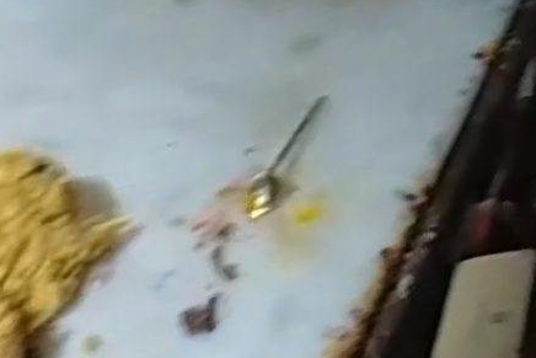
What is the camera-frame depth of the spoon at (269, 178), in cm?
80.4
